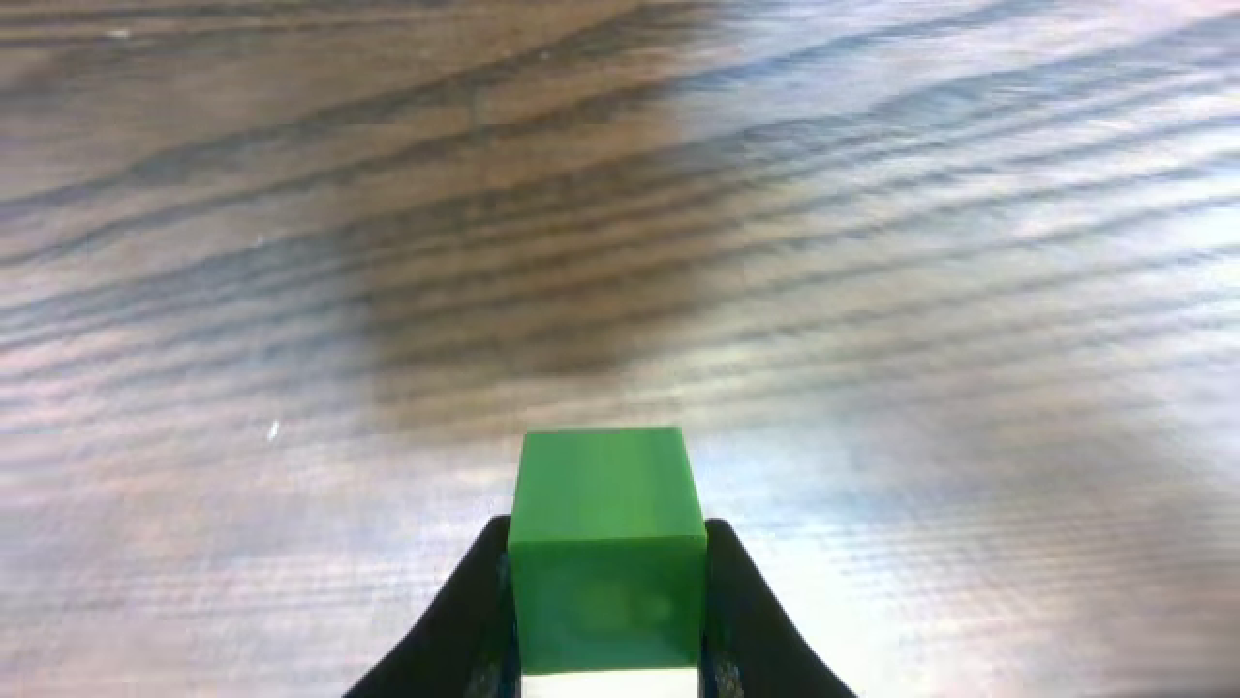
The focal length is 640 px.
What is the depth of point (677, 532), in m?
0.083
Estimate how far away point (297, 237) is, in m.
0.131
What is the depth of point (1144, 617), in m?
0.179
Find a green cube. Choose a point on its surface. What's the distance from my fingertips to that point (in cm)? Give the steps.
Where the fingertips would meet: pixel (618, 550), depth ≈ 9.9 cm
Green cube: pixel (609, 530), depth ≈ 8.3 cm
Forward = object depth - fingertip depth = 8.3 - 9.9 = -1.6 cm
Right of the fingertips ≈ -0.1 cm
Down from the fingertips ≈ -0.8 cm
Straight-line distance = √(forward² + right² + down²) = √((-1.6)² + (-0.1)² + (-0.8)²) = 1.8 cm
